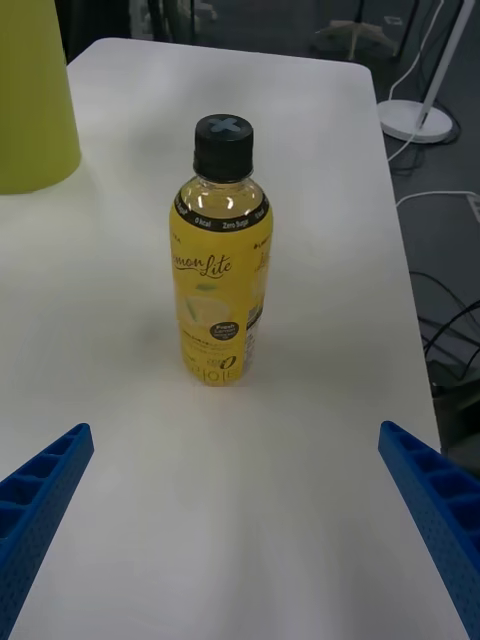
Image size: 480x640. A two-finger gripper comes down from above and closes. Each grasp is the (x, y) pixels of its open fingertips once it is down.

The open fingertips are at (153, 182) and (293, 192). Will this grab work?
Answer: Yes

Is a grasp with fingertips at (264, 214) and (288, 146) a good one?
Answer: No

